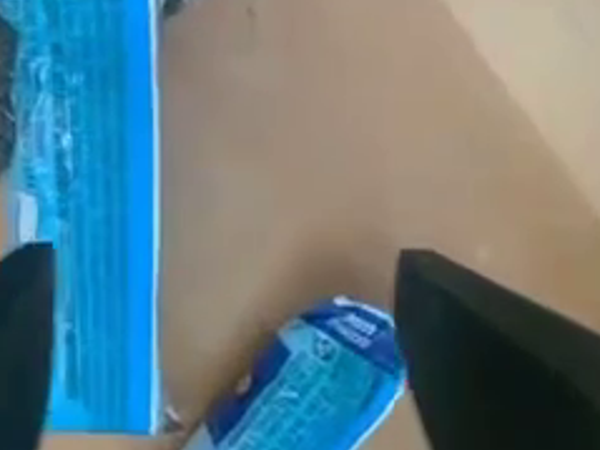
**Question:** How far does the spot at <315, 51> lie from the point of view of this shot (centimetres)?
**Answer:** 17.7 centimetres.

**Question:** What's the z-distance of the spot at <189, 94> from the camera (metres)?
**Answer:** 0.173 metres.

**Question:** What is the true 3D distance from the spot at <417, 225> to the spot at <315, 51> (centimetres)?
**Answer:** 5.4 centimetres.

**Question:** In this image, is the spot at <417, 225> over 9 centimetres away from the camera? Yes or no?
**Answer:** Yes.

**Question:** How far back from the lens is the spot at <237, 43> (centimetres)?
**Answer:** 17.1 centimetres.

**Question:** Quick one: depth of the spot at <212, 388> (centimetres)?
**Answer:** 21.1 centimetres.

